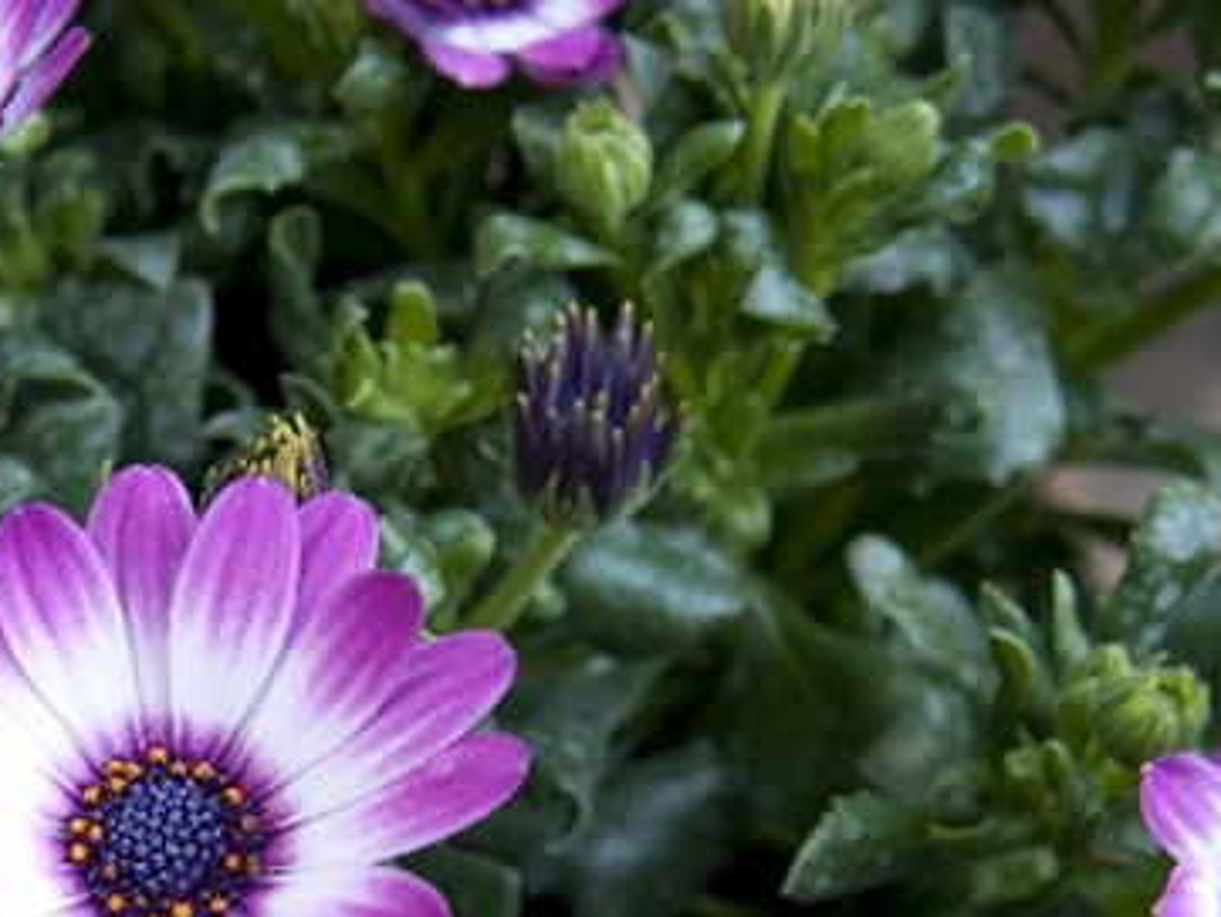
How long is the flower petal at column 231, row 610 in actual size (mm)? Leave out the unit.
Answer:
21
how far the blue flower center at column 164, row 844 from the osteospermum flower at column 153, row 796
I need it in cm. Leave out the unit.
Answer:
0.6
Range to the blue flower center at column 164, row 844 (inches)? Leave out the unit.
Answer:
14.3
